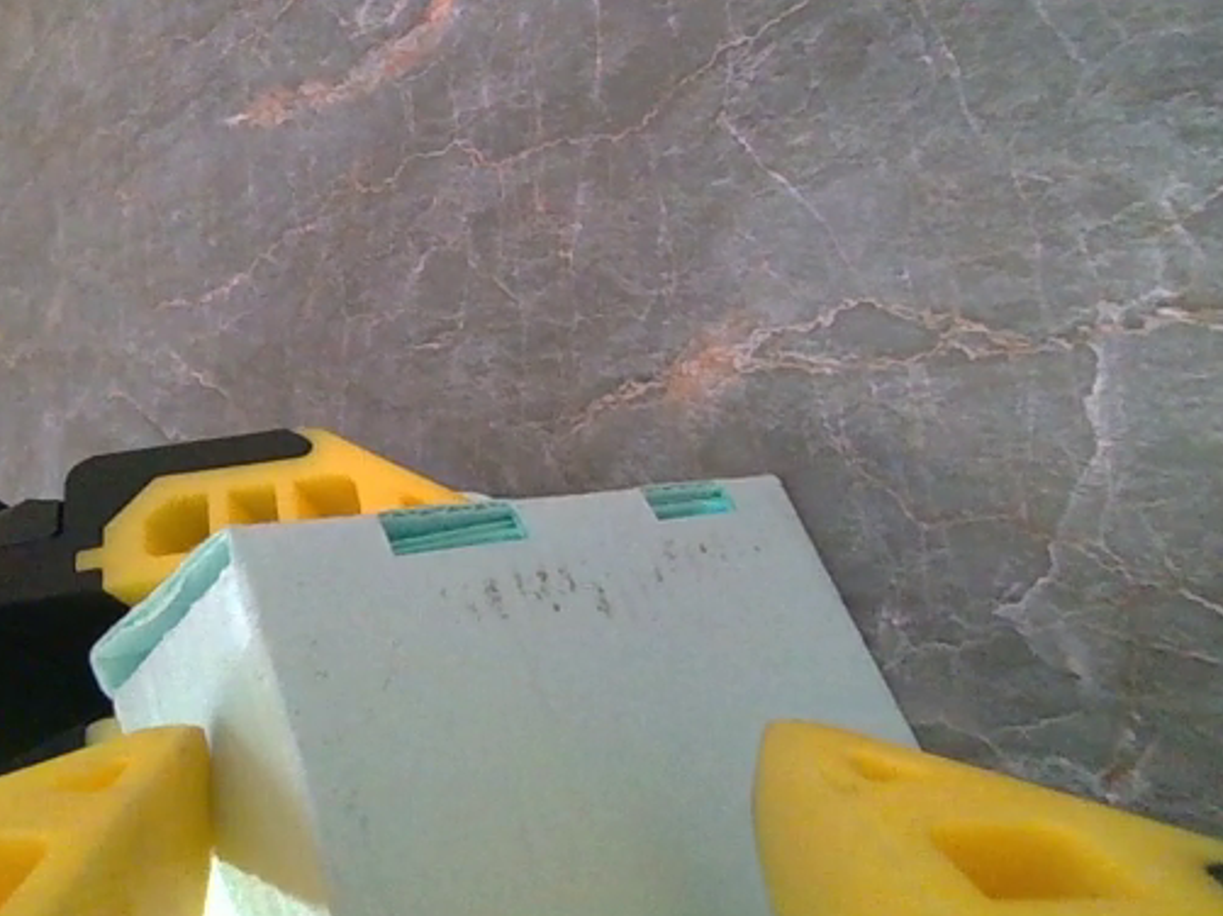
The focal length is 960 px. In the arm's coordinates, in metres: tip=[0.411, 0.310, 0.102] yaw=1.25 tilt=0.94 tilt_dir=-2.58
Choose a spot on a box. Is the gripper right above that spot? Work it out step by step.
Box: pixel (546, 758)
Where the gripper would land: (486, 766)
Gap right in the image ≈ 0.004 m
Gap up in the image ≈ 0.000 m
Image right, in the arm's axes = (cos(yaw), sin(yaw)) = (cos(1.25), sin(1.25)) = (0.315, 0.949)
Image up, in the arm's axes = (-sin(yaw), cos(yaw)) = (-0.949, 0.315)
Move = gap right · image right + gap up · image up = 0.004 · (0.315, 0.949) + 0.000 · (-0.949, 0.315) = (0.001, 0.004) m
Goal = tip + move = (0.411, 0.310) + (0.001, 0.004) = (0.412, 0.314) m
Length of the move = √(0.001² + 0.004²) = 0.004 m
Lined up (within 0.02 m)? 0.004 < 0.02, so yes
